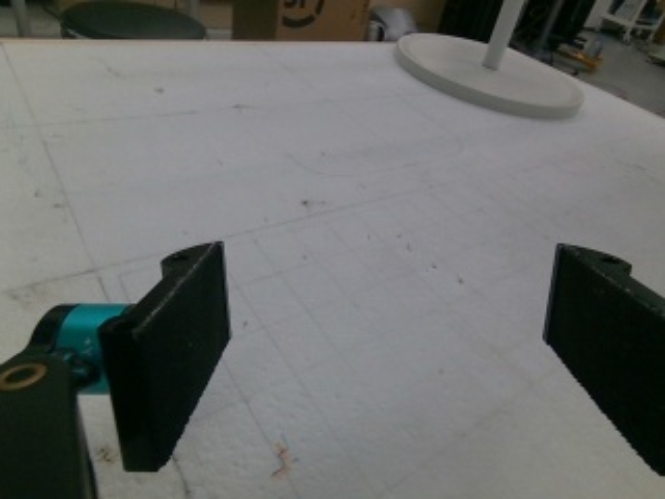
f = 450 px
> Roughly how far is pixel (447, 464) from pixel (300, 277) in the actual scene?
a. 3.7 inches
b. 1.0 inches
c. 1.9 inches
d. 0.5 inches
a
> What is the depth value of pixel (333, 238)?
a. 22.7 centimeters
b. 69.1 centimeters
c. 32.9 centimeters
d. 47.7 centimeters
a
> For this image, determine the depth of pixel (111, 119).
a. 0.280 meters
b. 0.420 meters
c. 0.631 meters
a
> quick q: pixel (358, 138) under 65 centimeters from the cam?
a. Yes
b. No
a
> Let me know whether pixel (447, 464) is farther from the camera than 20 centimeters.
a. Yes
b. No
b
